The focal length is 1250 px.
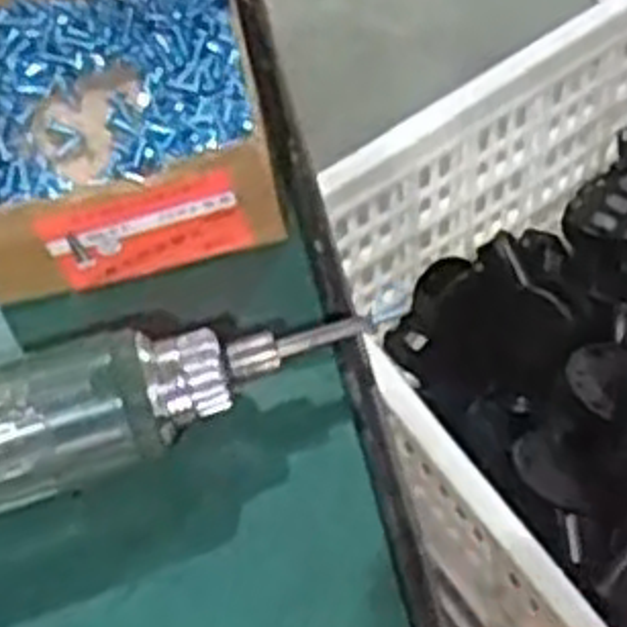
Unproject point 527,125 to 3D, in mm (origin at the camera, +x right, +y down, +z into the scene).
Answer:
(179, -156, 1024)

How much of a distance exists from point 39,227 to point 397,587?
15.6 cm

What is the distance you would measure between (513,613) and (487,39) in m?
0.910

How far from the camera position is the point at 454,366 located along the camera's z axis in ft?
3.576

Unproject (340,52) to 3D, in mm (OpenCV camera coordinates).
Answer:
(34, -338, 1596)

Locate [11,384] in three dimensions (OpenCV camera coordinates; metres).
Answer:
(-0.088, 0.020, 0.374)

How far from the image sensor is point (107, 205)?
39.5cm

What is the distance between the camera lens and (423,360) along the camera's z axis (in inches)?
43.12

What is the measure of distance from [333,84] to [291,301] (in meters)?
1.211

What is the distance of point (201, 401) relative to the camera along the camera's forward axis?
1.258ft

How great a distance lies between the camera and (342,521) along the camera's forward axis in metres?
0.386

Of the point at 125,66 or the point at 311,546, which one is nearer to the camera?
the point at 311,546

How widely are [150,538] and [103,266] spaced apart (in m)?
0.092

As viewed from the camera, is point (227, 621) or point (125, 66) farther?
point (125, 66)

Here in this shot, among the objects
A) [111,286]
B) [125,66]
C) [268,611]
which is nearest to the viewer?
[268,611]

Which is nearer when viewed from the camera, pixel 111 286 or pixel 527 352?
pixel 111 286

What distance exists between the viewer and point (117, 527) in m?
0.396

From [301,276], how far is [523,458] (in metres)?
0.618

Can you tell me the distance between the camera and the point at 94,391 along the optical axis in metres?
0.374

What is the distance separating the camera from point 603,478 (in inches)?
38.12

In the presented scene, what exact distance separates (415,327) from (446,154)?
18.2 cm

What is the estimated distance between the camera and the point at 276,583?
37.6 centimetres

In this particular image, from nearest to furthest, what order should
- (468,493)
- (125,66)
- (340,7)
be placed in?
(125,66)
(468,493)
(340,7)
